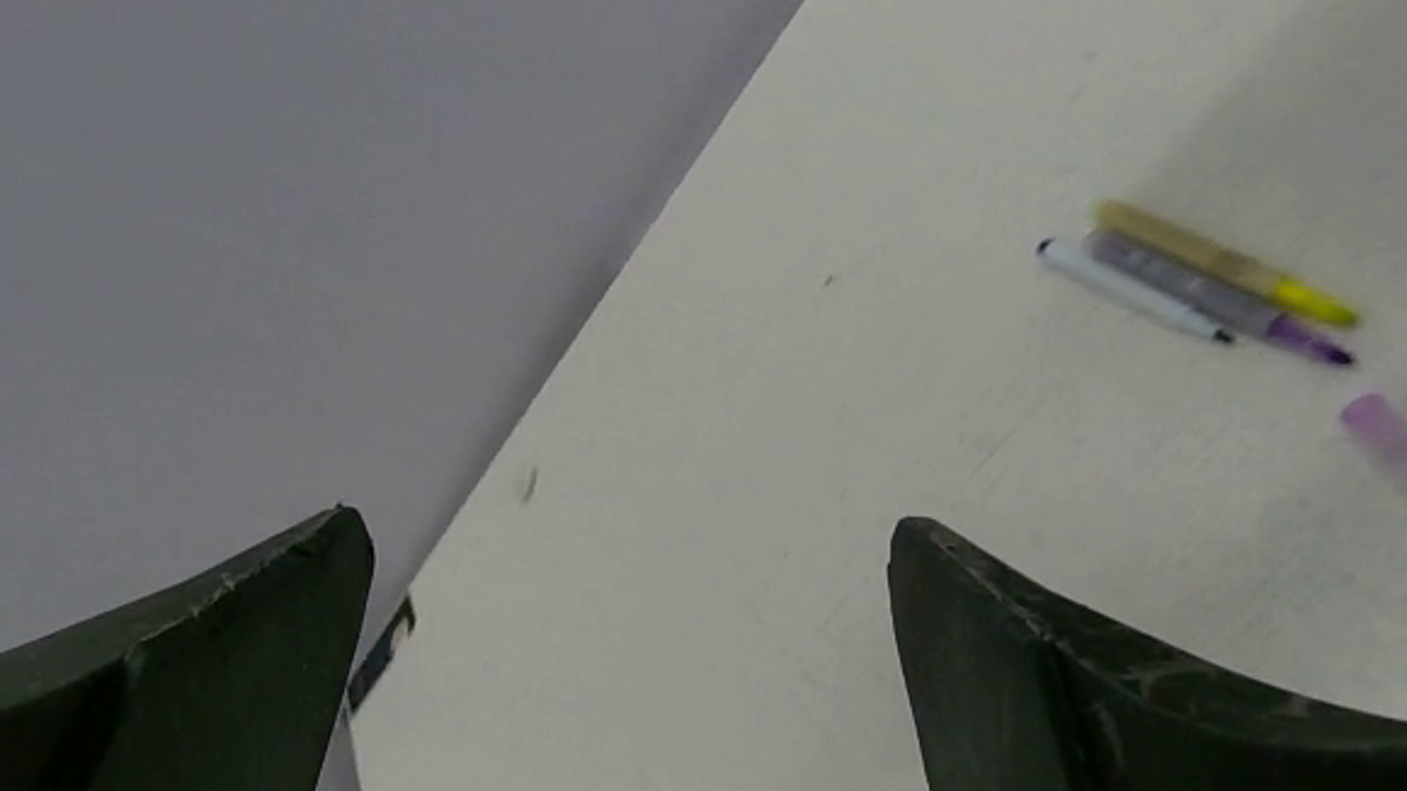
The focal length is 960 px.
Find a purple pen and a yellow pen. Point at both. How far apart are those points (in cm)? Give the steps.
Purple pen: pixel (1228, 306), depth ≈ 32.3 cm
Yellow pen: pixel (1148, 229), depth ≈ 35.4 cm
Gap across the image ≈ 3.5 cm
Depth gap = 35.4 − 32.3 = 3.1 cm
Total distance = √(gap across the image² + depth gap²) = √(3.5² + 3.1²) = 4.7 cm
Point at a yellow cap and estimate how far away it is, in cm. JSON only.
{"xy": [1294, 294], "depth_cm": 30.9}
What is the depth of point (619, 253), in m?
0.648
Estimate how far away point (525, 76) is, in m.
0.551
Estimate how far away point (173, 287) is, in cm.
54.3
